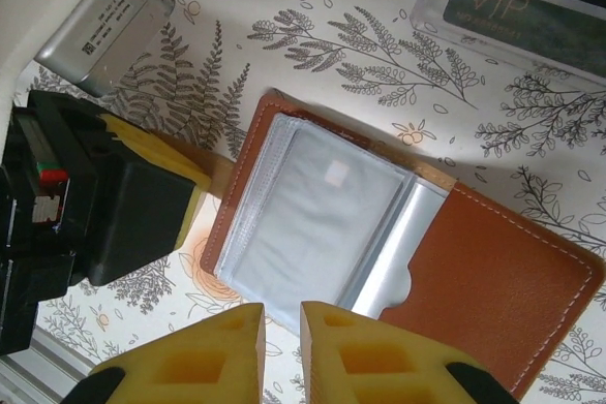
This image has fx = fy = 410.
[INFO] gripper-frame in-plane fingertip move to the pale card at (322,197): 2.0 cm to the right / 2.1 cm down
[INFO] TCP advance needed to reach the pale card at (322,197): 9.4 cm
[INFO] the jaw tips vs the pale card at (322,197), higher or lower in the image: lower
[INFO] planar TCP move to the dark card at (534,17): 9.5 cm to the right / 5.9 cm up
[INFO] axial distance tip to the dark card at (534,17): 8.8 cm
